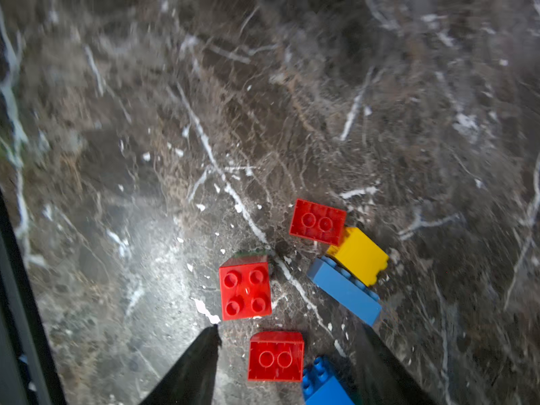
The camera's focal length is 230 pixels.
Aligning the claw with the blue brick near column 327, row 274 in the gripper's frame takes 3.8cm to the right and 4.8cm down.
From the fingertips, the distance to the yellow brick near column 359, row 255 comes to 12.4cm.
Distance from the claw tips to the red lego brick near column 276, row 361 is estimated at 13.0cm.
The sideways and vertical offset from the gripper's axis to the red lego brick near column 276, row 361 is 0.7cm to the left and 11.5cm down.
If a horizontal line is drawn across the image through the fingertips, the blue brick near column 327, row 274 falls above it.
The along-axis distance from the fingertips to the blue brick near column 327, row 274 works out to 9.0cm.
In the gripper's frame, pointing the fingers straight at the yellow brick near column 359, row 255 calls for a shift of 6.6cm to the right and 3.6cm down.
